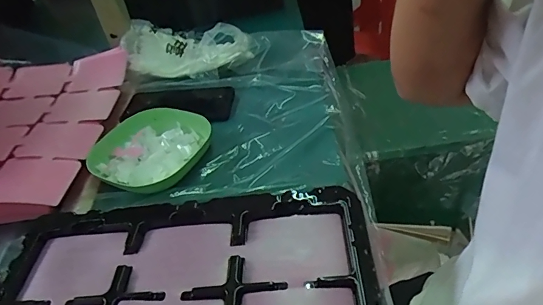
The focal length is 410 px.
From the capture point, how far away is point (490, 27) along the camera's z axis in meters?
0.322

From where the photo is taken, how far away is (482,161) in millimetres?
1057

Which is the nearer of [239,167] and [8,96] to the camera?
[239,167]

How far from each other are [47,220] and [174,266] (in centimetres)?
16.7

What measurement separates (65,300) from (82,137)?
0.918ft

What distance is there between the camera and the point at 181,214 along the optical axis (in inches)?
16.05

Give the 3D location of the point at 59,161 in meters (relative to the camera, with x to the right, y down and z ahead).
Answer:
(-0.269, 0.012, 0.516)

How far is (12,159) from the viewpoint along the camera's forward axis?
0.516 m

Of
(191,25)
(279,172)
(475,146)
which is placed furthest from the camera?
(475,146)

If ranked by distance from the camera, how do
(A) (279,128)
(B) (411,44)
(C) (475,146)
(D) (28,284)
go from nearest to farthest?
(B) (411,44) → (D) (28,284) → (A) (279,128) → (C) (475,146)

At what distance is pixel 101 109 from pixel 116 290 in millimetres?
407

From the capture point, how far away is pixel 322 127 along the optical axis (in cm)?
53.4

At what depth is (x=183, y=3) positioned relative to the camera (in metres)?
0.861

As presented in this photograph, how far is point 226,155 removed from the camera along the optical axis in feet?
1.707

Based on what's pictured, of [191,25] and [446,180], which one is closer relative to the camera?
[191,25]

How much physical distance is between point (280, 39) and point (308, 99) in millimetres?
168

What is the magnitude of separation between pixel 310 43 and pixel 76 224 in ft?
1.568

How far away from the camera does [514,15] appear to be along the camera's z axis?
29.3 centimetres

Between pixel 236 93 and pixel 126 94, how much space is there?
20.1 centimetres

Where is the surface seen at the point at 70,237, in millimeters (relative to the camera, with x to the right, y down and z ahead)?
(-205, 86, 415)

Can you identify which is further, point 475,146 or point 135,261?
point 475,146

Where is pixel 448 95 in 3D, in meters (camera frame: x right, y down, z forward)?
(0.158, -0.051, 0.362)

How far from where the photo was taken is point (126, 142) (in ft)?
1.798
